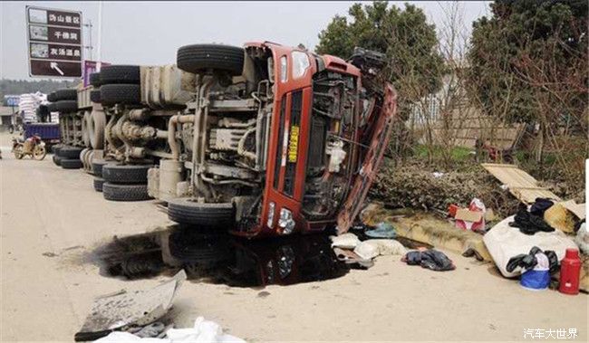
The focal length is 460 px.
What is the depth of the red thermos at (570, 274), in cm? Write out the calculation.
Edge pixels: (571, 247), (568, 294)
Physical size across the view ≈ 39.7 cm
Apparent size = √((571 − 568)² + (294 − 247)²) = 47 px
Depth = focal length × physical size / apparent size = 460 × 39.7 / 47 = 388.6 cm
